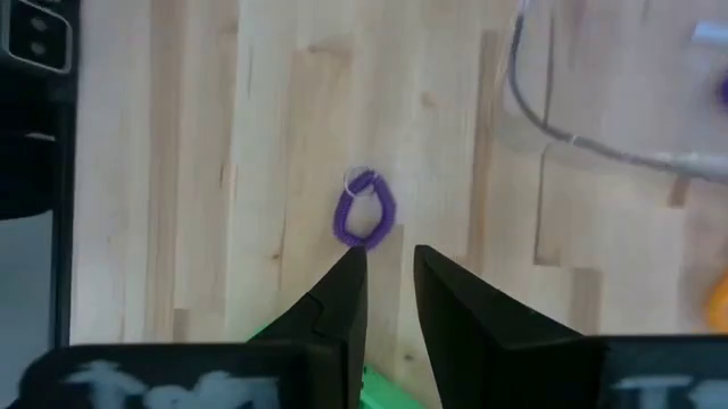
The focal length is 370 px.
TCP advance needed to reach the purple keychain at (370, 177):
15.4 cm
